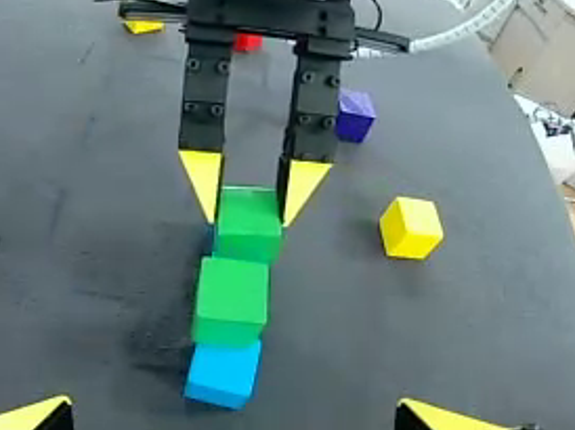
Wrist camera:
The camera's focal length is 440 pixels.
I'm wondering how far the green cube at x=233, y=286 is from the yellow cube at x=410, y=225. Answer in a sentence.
I get 14.3 cm.
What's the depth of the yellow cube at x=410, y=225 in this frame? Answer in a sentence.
It's about 27.2 cm away.
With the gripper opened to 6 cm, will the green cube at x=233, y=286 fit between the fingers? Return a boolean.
True
